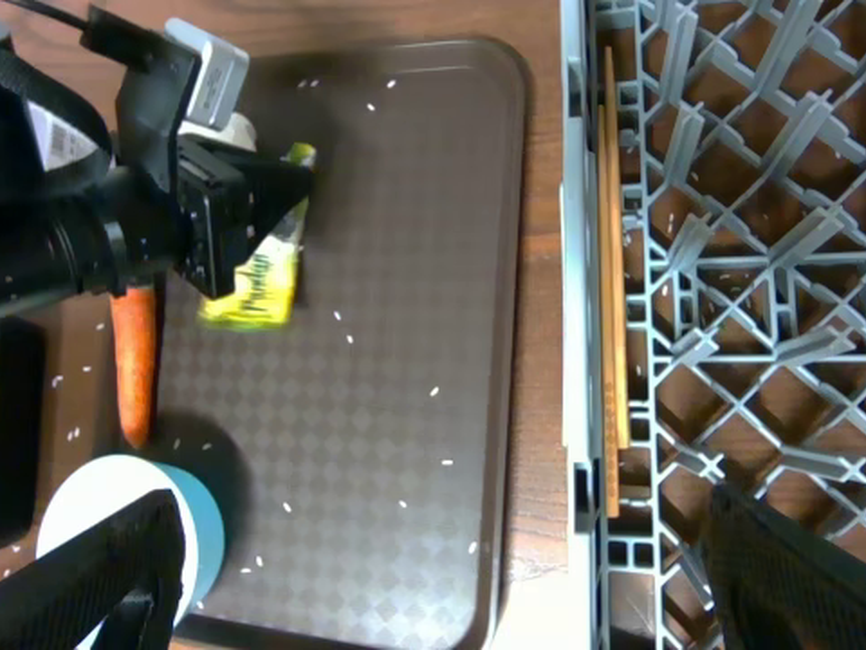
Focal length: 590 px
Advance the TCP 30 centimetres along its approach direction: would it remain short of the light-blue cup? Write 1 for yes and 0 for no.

0

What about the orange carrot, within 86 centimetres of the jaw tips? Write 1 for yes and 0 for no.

1

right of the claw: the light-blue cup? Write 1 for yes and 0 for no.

0

